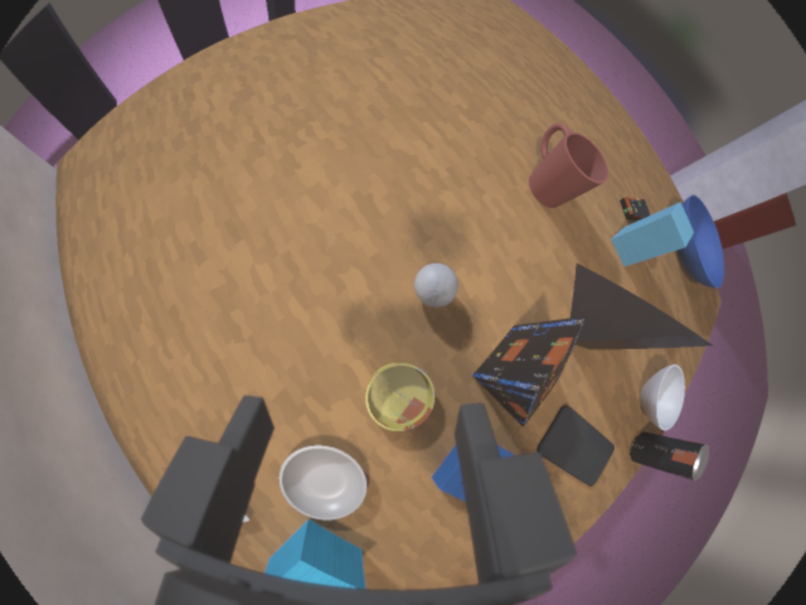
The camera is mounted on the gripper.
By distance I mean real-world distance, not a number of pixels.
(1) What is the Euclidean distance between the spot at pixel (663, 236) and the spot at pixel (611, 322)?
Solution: 16.8cm
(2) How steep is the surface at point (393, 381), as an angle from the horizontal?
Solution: 0°
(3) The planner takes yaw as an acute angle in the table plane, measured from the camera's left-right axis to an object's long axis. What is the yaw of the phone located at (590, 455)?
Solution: 37°
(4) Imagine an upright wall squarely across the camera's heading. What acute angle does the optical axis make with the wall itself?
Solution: 13°
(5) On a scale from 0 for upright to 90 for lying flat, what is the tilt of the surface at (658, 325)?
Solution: 0°
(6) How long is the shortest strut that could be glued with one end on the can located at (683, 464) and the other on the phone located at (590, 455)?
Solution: 5.3cm
